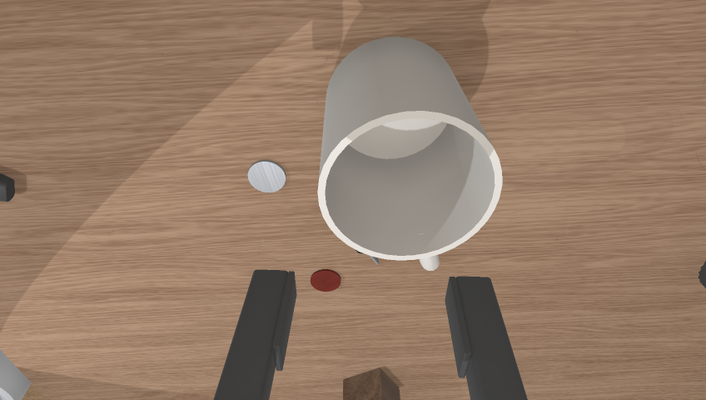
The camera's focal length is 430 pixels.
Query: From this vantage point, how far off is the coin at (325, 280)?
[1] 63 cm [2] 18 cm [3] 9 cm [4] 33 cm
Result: 4
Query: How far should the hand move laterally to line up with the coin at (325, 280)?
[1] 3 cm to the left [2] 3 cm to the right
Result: 1
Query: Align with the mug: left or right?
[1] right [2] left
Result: 1
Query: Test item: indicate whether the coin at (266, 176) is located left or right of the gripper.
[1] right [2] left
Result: 2
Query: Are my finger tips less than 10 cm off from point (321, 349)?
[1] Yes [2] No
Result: 2
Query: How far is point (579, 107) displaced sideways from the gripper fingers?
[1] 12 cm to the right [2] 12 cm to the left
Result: 1
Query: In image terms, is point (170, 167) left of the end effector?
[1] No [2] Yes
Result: 2
